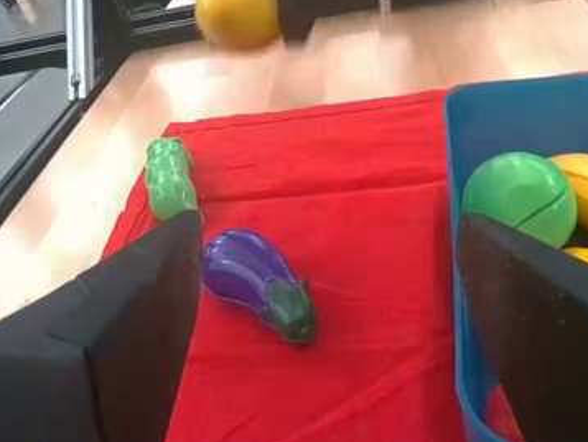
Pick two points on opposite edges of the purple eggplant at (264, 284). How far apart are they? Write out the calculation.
Actual size ~ 2.9 cm
Edges: (249, 309), (282, 256)
Size in pixels = sqrt((282 - 249)**2 + (309 - 256)**2) = 62 px
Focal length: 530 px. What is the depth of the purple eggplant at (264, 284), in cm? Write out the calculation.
Depth = focal length * actual size / size in pixels = 530 * 2.9 / 62 = 24.8 cm
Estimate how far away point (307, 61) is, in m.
0.493
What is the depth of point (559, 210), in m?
0.225
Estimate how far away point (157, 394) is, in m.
0.079
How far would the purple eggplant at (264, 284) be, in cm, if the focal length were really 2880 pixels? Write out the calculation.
Depth = focal length * actual size / size in pixels = 2880 * 2.9 / 62 = 134.7 cm
